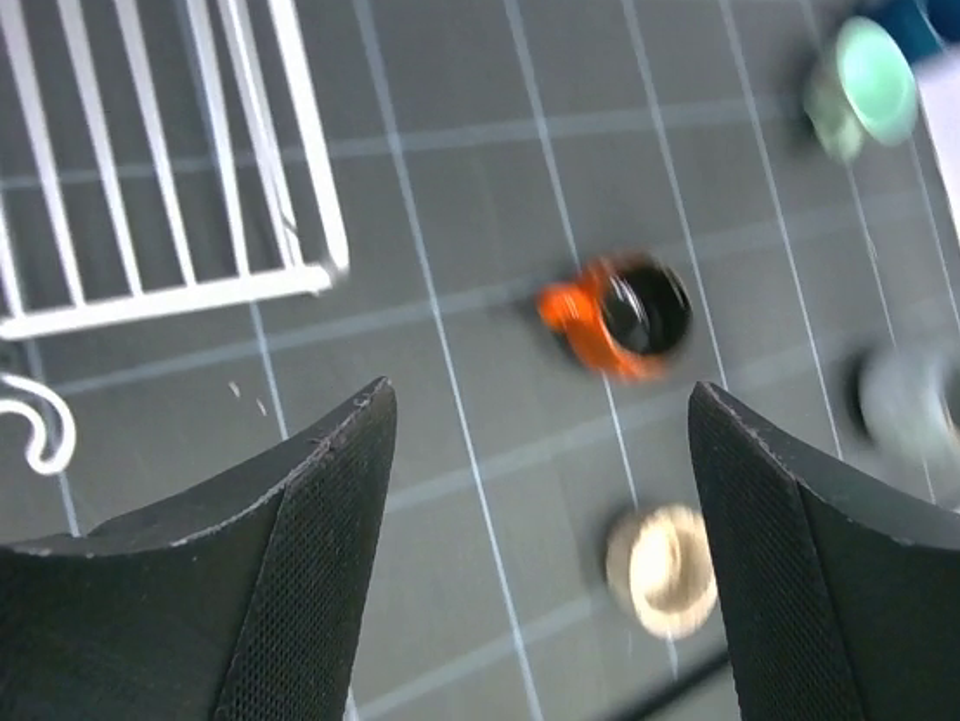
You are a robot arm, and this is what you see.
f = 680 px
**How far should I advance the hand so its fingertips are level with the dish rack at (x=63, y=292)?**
Around 14.6 cm to go.

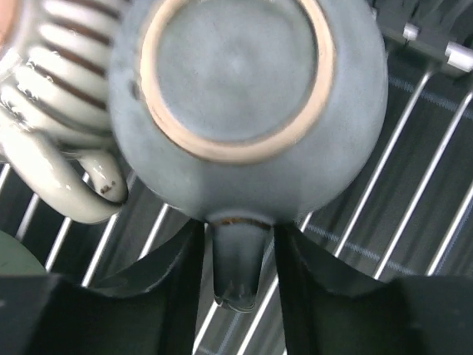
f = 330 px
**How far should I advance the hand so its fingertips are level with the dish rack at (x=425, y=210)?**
Around 3.9 cm to go.

